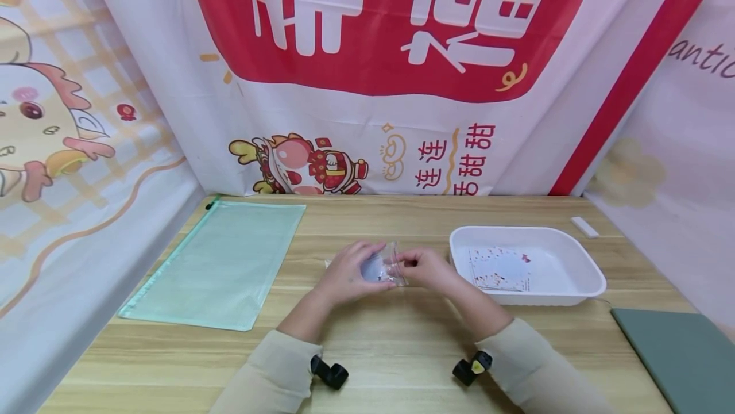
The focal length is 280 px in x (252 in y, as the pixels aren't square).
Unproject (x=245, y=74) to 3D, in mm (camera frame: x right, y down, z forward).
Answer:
(-250, -285, 539)

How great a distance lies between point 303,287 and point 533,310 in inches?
16.41

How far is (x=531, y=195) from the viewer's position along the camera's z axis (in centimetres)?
76.0

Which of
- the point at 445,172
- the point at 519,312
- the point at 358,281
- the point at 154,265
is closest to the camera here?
the point at 358,281

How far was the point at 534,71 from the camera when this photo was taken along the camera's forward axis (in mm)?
550

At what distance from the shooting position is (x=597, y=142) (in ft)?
2.09

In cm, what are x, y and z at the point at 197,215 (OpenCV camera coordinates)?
(-43.0, 2.3, 67.4)

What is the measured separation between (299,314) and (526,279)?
1.373ft

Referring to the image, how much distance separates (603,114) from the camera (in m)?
0.60

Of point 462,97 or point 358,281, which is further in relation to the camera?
point 462,97

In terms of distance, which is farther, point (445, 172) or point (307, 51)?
point (445, 172)

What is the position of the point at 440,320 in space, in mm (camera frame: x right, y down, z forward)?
(115, 215, 470)

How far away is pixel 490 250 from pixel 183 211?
0.74m

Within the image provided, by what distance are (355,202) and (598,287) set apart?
51.8 cm

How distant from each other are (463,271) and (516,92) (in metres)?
0.43

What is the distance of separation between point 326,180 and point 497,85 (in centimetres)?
46.6

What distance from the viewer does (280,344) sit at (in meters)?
0.36

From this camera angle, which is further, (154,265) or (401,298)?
(154,265)

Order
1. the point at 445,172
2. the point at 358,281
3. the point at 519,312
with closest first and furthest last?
1. the point at 358,281
2. the point at 519,312
3. the point at 445,172

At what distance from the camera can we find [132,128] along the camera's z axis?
544mm

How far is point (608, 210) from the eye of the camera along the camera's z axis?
2.190 feet

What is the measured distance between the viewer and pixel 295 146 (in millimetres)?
656

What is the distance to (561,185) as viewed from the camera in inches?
28.84
